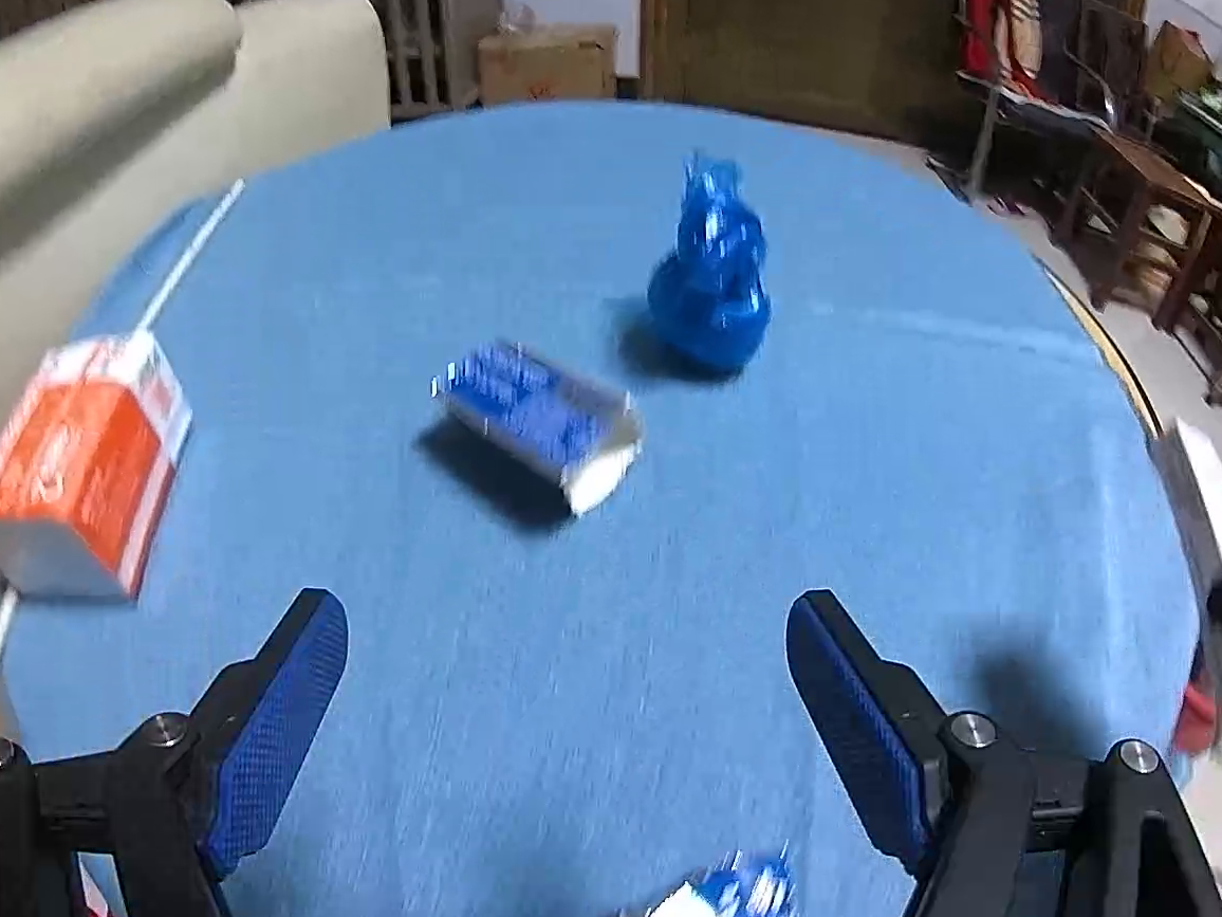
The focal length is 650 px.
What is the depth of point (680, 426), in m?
0.337
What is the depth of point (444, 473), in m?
0.318
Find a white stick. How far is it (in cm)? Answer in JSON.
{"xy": [213, 221], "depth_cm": 53.8}
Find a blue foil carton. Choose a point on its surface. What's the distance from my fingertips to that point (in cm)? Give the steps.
Where the fingertips would meet: pixel (560, 594), depth: about 13.1 cm
Blue foil carton: pixel (576, 431), depth: about 28.3 cm
Forward = object depth - fingertip depth = 28.3 - 13.1 = 15.2 cm
Right of the fingertips: about 0.7 cm
Down from the fingertips: about -3.2 cm
Total distance = sqrt(forward^2 + right^2 + down^2) = sqrt(15.2^2 + 0.7^2 + (-3.2)^2) = 15.5 cm
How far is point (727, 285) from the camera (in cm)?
32.6
